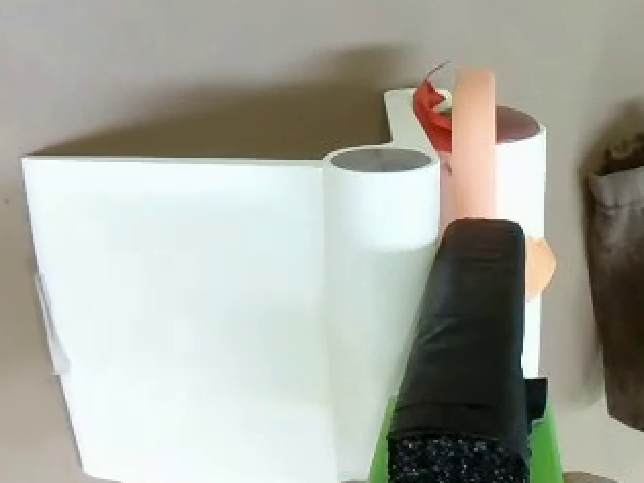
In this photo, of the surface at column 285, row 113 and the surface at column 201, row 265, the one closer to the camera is the surface at column 201, row 265.
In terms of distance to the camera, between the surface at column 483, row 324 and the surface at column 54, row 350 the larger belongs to the surface at column 54, row 350.
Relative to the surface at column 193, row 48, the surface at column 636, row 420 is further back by 17.0 centimetres.
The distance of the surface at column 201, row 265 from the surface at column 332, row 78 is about 8.7 centimetres.
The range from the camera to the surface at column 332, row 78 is 24.2 centimetres.
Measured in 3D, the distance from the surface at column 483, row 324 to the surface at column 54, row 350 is 13.7 centimetres.
